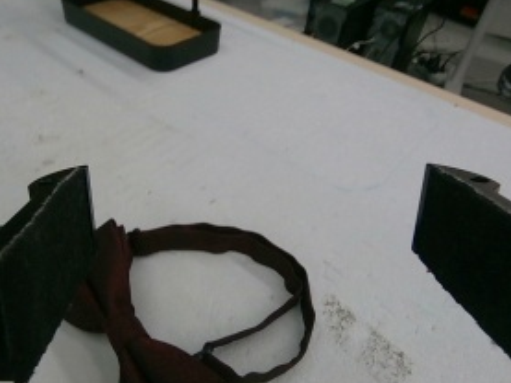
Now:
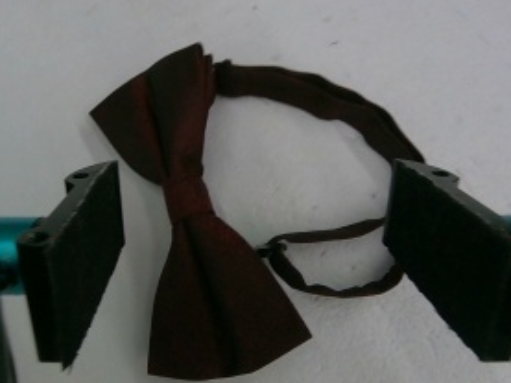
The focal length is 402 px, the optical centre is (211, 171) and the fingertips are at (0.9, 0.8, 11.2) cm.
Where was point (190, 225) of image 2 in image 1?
[131, 348]
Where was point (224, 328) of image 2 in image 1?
out of view
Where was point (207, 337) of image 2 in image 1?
out of view
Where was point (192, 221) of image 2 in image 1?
[133, 343]
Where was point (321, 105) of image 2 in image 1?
[214, 243]
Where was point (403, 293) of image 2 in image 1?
[319, 365]
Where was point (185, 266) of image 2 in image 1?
[134, 382]
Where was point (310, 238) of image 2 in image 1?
[232, 337]
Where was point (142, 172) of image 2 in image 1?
[85, 325]
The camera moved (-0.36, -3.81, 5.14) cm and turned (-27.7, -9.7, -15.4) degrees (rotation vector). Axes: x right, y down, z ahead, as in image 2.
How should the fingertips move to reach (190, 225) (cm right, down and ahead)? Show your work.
Same point in image 1: (131, 348)
Lens distortion: small
Without the rotation = (131, 348) rotated by (27.7, 9.7, 15.4) degrees = (189, 128)
Disparity in y = 128 − 225 = -97 px
Pixels from centre = 128 − 171 = -43 px
Depth = (focal length × move down − pixels from centre × move ahead) / disparity = (402 × (-3.81) − (-43) × 5.14) / (-97) = (-1531.62 − (-221.02)) / (-97) = -1310.6 / (-97) = 13.5 cm
Right of the camera = (x − centre x) × depth / focal length = (190 − 211) × 13.5 / 402 = -0.7 cm
Down from the camera = (y − centre y) × depth / focal length = (225 − 171) × 13.5 / 402 = 1.8 cm
From the fingertips = (right, down, depth) − fingertips = (-0.7, 1.8, 13.5) − (0.9, 0.8, 11.2) = (-1.6, 1.0, 2.3) cm
Would closing now pinch that exact spot? no
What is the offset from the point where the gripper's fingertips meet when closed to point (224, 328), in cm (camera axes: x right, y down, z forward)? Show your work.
Same point in image 1: out of view, so can't triangulate
Depth ≈ 13.1 cm
Right of the camera = (x − centre x) × depth / focal length = (224 − 211) × 13.1 / 402 = 0.4 cm
Down from the camera = (y − centre y) × depth / focal length = (328 − 171) × 13.1 / 402 = 5.1 cm
From the fingertips = (right, down, depth) − fingertips = (0.4, 5.1, 13.1) − (0.9, 0.8, 11.2) = (-0.5, 4.3, 1.9) cm
Would closing now pinch that exact spot? no
